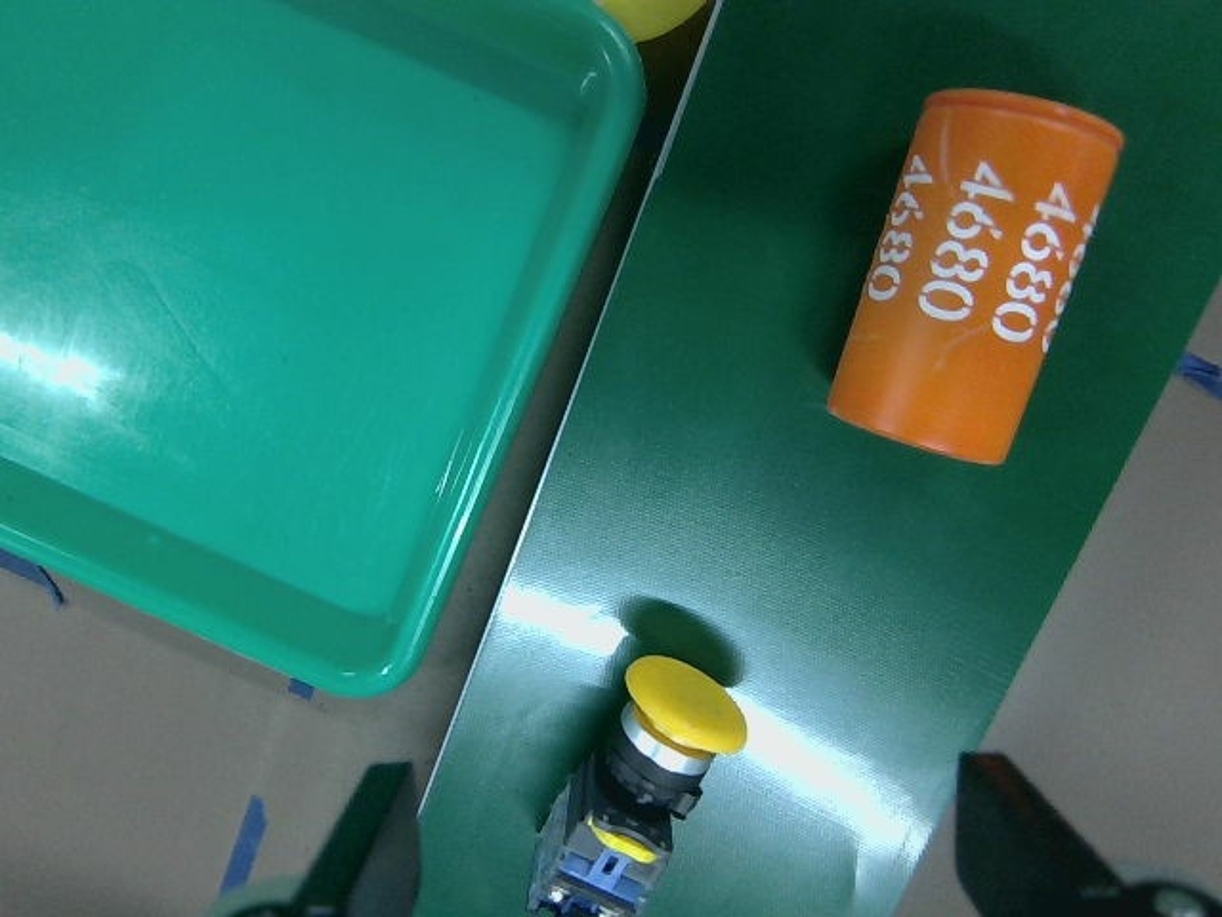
> Jaw opening for the yellow button located at (684,705)?
2.3 cm.
> What distance is the yellow button located at (684,705) from the camera at?
25.1 cm.
> How long is the yellow button located at (684,705)?
3.8 cm.
